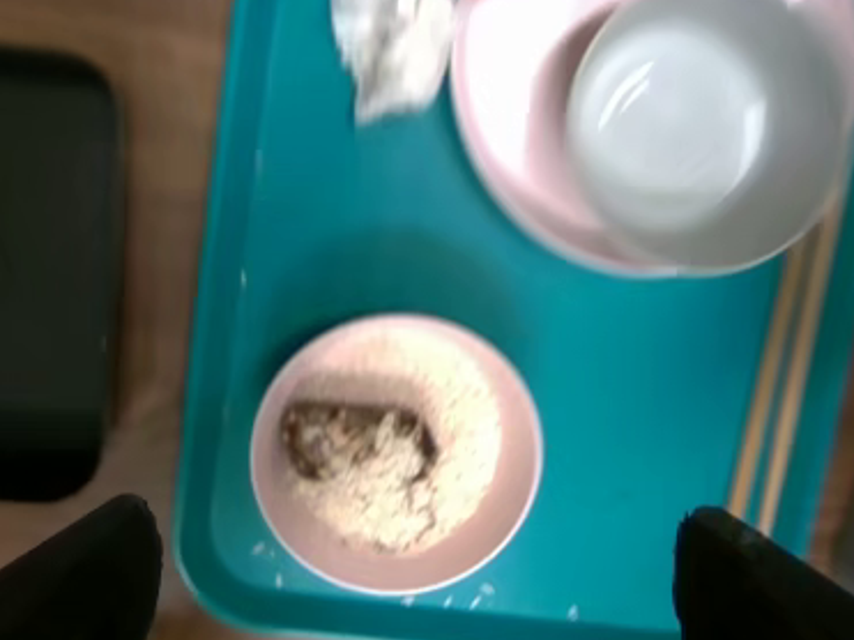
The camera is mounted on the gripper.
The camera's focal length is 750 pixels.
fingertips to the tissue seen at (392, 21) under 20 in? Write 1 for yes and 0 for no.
1

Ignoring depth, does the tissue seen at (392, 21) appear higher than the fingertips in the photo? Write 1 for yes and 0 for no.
1

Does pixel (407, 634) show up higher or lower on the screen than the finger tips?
lower

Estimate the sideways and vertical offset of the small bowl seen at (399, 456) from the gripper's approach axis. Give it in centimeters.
left 0.9; down 14.5

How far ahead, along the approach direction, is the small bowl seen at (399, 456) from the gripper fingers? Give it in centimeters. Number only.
18.9

